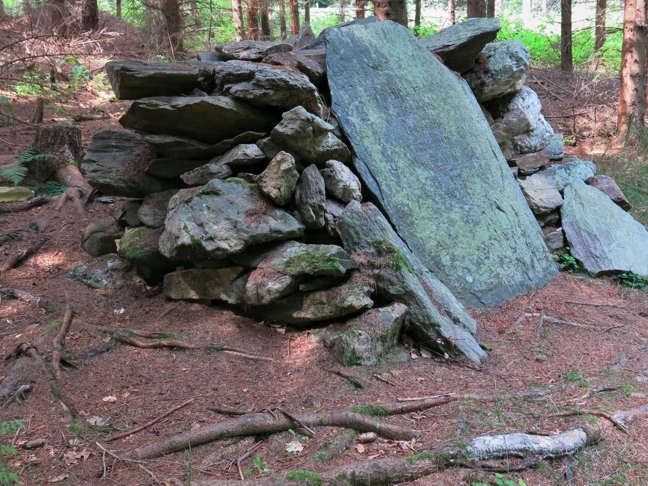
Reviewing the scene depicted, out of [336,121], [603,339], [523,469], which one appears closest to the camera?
[523,469]

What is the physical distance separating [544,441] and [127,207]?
382 cm

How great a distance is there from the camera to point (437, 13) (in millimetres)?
32546

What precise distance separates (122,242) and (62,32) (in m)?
7.77

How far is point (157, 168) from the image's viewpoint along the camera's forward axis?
4803 mm

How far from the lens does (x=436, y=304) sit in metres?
4.04

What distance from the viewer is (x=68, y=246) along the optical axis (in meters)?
5.39

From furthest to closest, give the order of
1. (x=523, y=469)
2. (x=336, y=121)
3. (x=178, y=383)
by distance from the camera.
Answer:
(x=336, y=121) > (x=178, y=383) > (x=523, y=469)

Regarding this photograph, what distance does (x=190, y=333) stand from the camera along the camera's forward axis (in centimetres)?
398

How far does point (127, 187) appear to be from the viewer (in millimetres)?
4825

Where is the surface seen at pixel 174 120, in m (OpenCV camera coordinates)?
(-1.18, -0.98, 4.50)

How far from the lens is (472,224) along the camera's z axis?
16.1 feet

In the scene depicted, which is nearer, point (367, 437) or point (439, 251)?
point (367, 437)

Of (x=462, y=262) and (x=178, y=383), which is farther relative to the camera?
(x=462, y=262)

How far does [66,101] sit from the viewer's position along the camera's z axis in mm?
9506

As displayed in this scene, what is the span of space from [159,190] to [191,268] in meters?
0.84

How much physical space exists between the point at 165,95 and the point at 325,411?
289 cm

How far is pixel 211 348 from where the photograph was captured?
379cm

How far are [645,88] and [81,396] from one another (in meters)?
8.22

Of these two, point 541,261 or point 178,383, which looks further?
point 541,261

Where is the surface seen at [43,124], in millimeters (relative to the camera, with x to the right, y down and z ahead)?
(-3930, -1688, 8144)

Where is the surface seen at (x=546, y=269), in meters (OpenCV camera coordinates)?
(2.07, 0.24, 5.06)

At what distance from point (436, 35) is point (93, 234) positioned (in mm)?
4215
